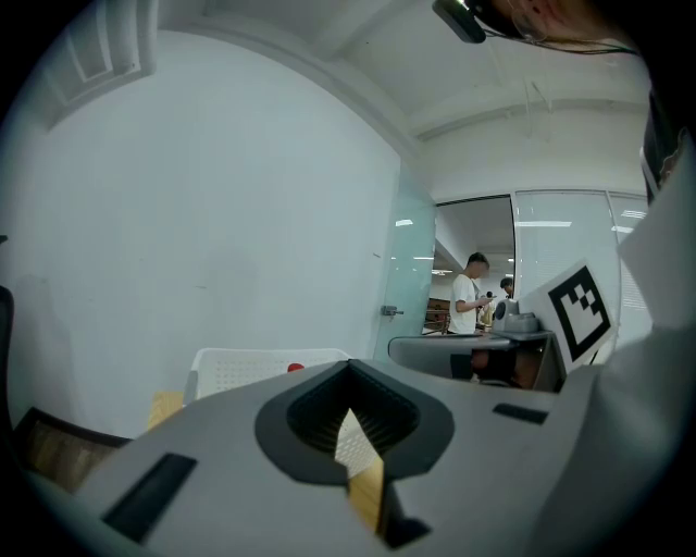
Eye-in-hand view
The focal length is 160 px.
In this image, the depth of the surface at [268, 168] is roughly 28.0 inches.
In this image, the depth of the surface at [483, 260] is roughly 62.6 inches.
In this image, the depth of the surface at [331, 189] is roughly 38.6 inches.
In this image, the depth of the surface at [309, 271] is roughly 36.5 inches.
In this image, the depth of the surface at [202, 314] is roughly 22.6 inches.
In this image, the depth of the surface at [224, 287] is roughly 25.1 inches.
